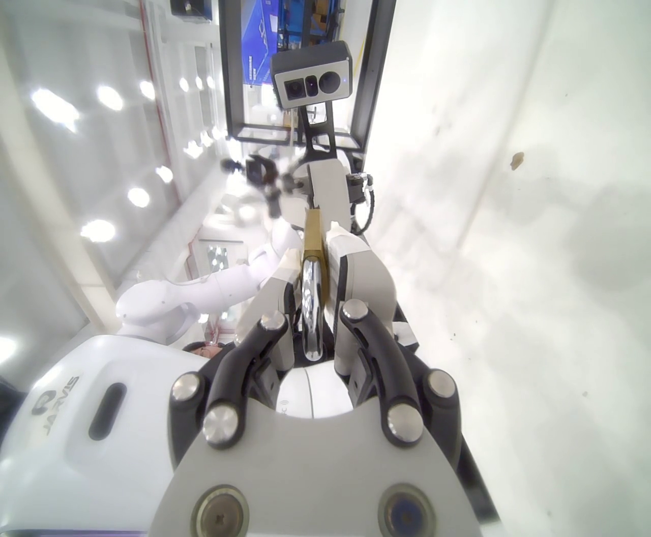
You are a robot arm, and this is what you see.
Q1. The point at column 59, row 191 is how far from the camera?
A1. About 108.2 inches.

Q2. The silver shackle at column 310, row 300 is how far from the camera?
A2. About 4.1 inches.

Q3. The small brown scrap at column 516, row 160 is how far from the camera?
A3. About 7.8 inches.

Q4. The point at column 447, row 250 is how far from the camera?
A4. About 11.2 inches.

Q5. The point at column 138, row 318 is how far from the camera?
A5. About 18.4 inches.

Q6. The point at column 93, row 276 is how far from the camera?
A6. About 130.2 inches.

